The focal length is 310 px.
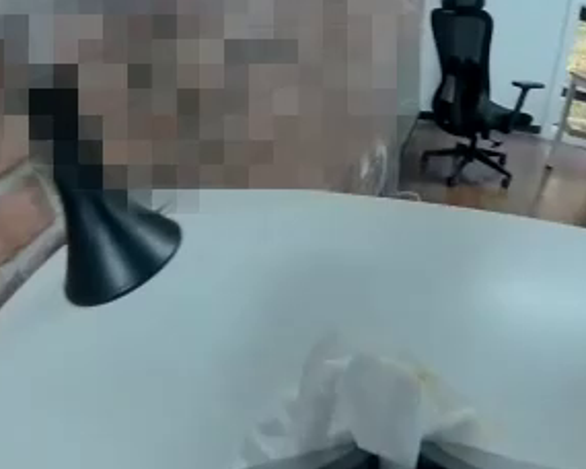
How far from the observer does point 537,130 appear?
2.271m

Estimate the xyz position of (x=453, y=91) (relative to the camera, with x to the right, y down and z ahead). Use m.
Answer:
(0.803, -0.801, 1.479)

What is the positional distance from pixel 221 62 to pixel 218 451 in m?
0.480

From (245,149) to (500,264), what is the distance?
1.499 ft

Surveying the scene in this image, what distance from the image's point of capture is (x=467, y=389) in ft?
0.345

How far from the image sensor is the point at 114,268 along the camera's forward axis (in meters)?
0.201

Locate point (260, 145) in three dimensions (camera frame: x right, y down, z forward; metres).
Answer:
(-0.061, -0.159, 0.573)

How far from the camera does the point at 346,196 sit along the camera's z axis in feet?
0.841

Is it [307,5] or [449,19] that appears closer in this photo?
[307,5]

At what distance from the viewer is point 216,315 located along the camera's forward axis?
0.171 metres

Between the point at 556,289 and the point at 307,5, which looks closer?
the point at 556,289

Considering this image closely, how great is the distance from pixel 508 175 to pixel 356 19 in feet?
5.071

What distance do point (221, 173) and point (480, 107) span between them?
157.0cm

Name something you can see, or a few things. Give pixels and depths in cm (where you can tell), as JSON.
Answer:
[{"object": "tissue", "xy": [360, 393]}, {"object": "table", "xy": [541, 328], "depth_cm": 11.8}]

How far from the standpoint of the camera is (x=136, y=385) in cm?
14.3

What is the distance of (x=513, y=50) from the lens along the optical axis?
2016 mm

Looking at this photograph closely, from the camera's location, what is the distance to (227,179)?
1.654ft
